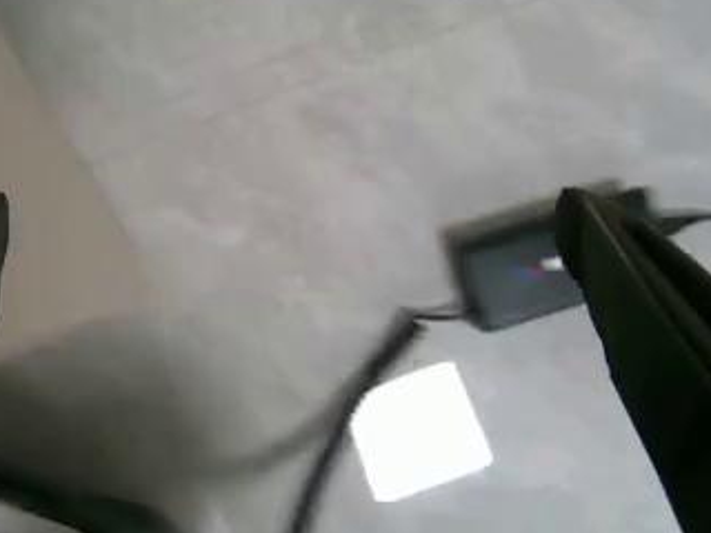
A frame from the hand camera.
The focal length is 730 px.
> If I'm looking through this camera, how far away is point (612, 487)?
33.8 in
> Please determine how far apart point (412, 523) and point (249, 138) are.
17.8 in
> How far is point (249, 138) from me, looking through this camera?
30.7 in
